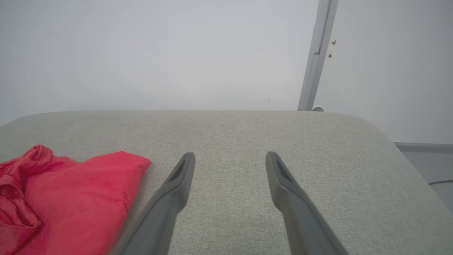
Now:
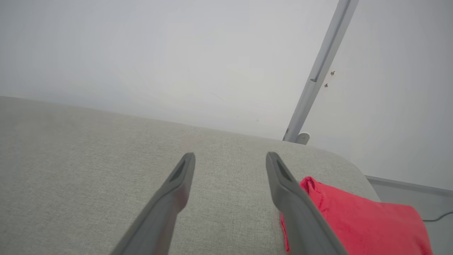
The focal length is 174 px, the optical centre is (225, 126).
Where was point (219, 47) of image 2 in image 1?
[225, 38]
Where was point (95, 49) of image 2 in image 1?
[122, 60]
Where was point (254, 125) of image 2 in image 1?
[268, 105]
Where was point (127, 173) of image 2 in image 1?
[165, 143]
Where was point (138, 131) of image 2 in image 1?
[167, 116]
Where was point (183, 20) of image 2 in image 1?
[190, 20]
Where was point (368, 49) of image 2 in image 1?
[364, 14]
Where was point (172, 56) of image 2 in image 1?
[185, 54]
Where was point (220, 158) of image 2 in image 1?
[239, 126]
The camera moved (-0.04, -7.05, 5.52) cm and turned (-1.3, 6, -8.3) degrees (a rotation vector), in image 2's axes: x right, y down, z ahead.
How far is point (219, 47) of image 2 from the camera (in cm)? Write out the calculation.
Same point in image 1: (225, 38)
Lens distortion: small
Without the rotation = (225, 38) rotated by (1.3, -6, 8.3) degrees = (220, 32)
Disparity in y = 32 - 47 = -15 px
Pixels from centre = 32 - 126 = -94 px
Depth = (focal length * move down - pixels from centre * move ahead) / disparity = (174 * (-7.05) - (-94) * 5.52) / (-15) = (-1226.7 - (-518.88)) / (-15) = -707.82 / (-15) = 47.2 cm
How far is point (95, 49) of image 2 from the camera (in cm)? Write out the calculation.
Same point in image 1: (122, 60)
Lens distortion: small
Without the rotation = (122, 60) rotated by (1.3, -6, 8.3) degrees = (107, 34)
Disparity in y = 34 - 49 = -15 px
Pixels from centre = 34 - 126 = -92 px
Depth = (focal length * move down - pixels from centre * move ahead) / disparity = (174 * (-7.05) - (-92) * 5.52) / (-15) = (-1226.7 - (-507.84)) / (-15) = -718.86 / (-15) = 47.9 cm
